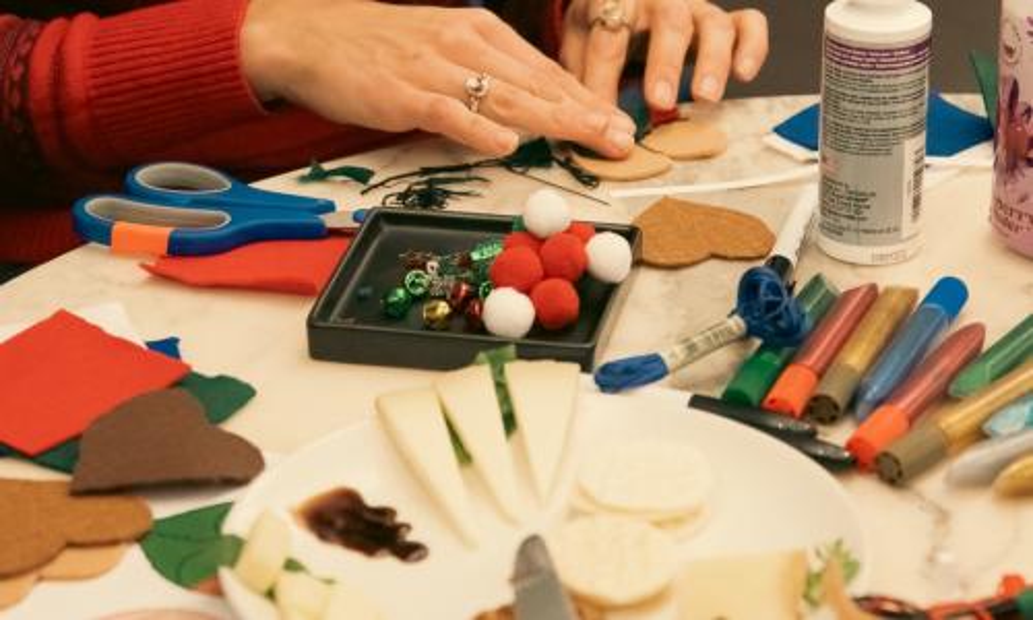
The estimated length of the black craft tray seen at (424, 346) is 5.3 inches.
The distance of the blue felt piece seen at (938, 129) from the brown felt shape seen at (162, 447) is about 18.1 inches.
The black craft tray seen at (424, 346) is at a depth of 41.7 inches.
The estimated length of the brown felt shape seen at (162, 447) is 2.8 inches.
